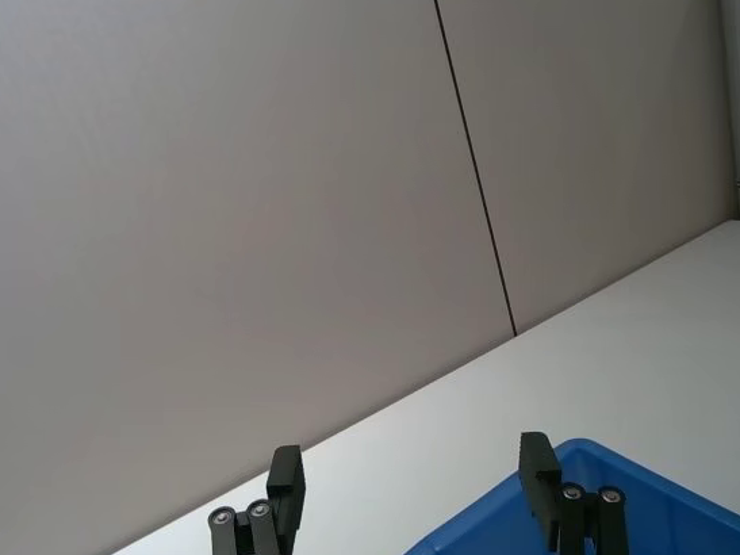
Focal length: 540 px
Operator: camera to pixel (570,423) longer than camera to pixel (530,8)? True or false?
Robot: False
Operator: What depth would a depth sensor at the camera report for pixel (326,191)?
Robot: About 53.2 cm
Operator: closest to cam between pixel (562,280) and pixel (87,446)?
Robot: Pixel (87,446)
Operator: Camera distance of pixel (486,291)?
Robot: About 63.4 cm
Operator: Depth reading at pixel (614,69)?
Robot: About 65.3 cm
